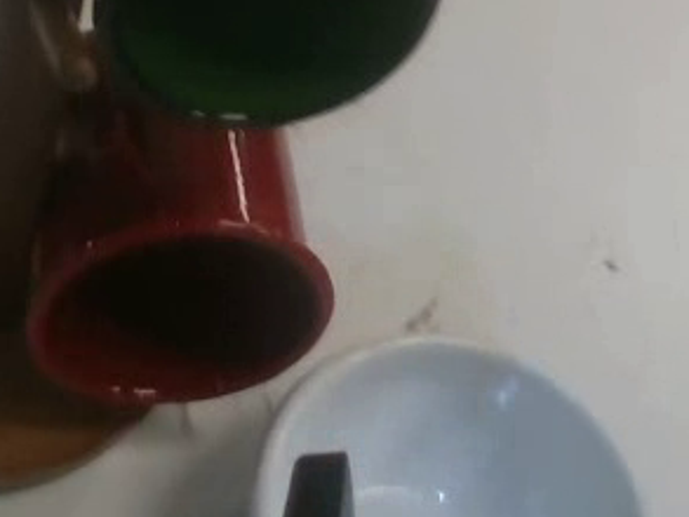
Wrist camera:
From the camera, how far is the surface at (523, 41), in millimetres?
Around 721 millimetres.
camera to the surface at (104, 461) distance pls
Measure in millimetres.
Around 531 millimetres.
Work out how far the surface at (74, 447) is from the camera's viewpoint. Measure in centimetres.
Around 51.3 centimetres.
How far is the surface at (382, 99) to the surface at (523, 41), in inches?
Around 3.8 inches.
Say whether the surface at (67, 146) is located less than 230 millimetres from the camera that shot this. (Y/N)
N.
